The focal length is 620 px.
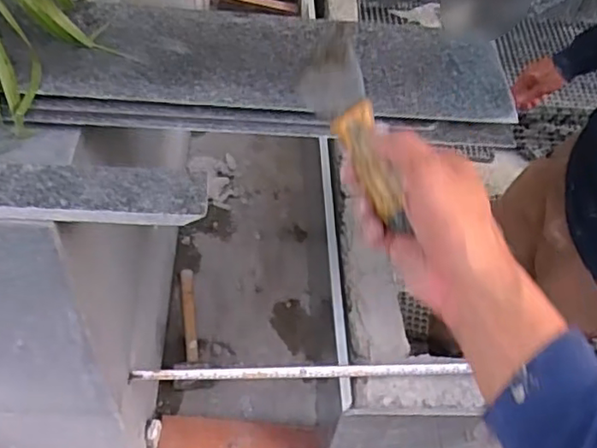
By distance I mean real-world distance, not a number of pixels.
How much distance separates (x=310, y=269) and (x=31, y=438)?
0.892 m

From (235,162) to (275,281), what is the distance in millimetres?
485

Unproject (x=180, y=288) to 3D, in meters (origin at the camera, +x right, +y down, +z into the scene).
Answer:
(-0.326, 0.178, 1.711)

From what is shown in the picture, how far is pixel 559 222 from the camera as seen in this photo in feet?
3.717

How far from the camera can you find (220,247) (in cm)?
181.4

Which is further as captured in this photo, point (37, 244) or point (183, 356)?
point (183, 356)

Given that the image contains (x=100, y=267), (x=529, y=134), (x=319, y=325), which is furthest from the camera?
(x=529, y=134)

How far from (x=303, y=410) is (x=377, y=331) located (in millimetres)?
392

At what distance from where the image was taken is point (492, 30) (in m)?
2.652

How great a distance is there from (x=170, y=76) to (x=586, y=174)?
2.406 ft

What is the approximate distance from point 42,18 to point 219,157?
1370 millimetres

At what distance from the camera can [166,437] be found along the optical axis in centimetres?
138.4

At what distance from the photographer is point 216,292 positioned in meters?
1.719

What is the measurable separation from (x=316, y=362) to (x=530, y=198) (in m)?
0.709

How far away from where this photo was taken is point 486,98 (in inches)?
28.93

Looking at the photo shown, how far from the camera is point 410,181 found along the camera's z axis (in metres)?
0.392

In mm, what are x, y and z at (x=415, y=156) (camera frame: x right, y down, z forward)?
(74, -43, 393)

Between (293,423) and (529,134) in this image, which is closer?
(293,423)

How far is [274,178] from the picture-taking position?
6.673 ft

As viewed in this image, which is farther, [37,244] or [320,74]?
[37,244]

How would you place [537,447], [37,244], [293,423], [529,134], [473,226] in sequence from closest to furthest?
[537,447] < [473,226] < [37,244] < [293,423] < [529,134]

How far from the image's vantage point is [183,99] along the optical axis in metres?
0.688

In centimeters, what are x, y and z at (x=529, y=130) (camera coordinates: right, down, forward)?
(90.2, -36.6, 243.1)
